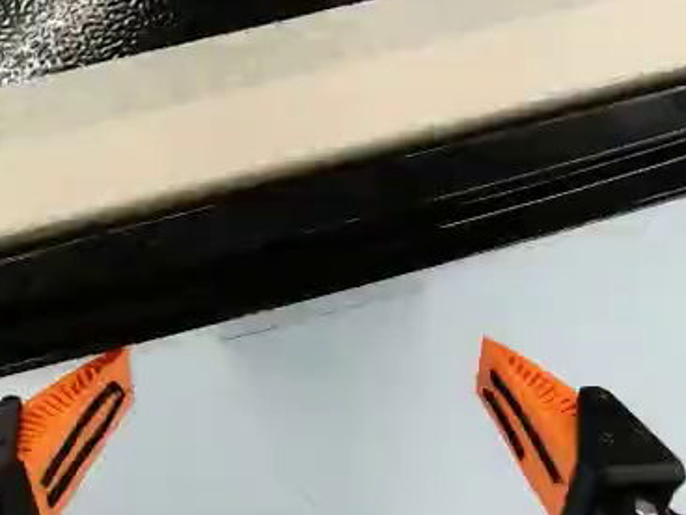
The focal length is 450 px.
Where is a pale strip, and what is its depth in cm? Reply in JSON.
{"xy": [51, 153], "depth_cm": 14.0}
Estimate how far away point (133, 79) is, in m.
0.145
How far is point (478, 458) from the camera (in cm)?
88.3
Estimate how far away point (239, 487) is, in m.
0.868
